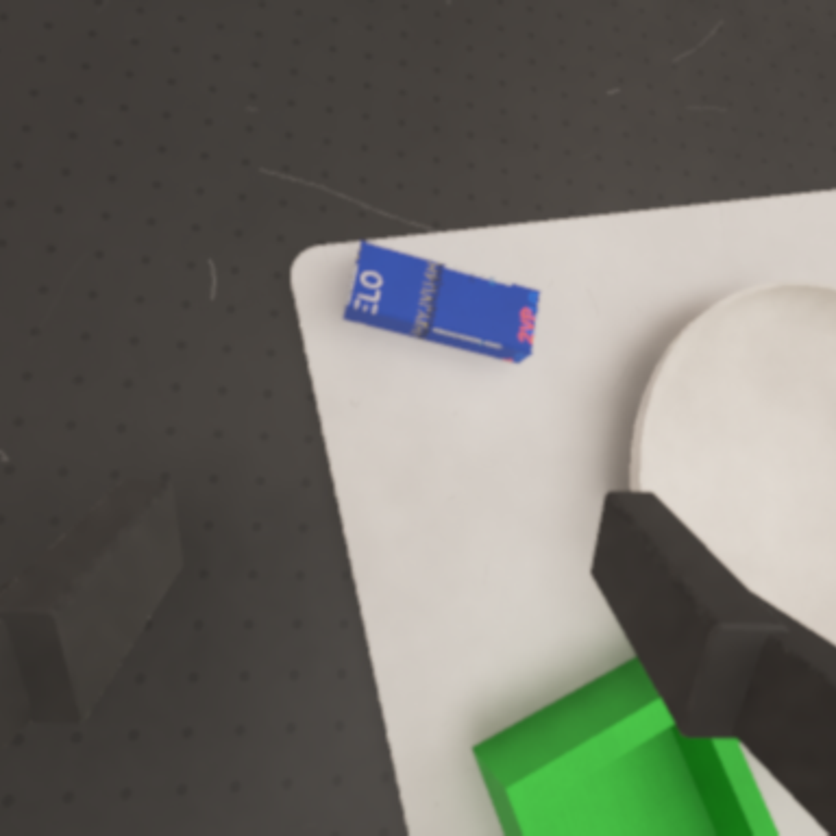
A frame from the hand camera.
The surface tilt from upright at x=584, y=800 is 90°.
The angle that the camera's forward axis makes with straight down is 19°.
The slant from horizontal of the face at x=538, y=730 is 90°.
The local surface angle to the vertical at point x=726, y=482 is 90°.
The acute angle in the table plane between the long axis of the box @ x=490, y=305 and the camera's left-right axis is 10°.
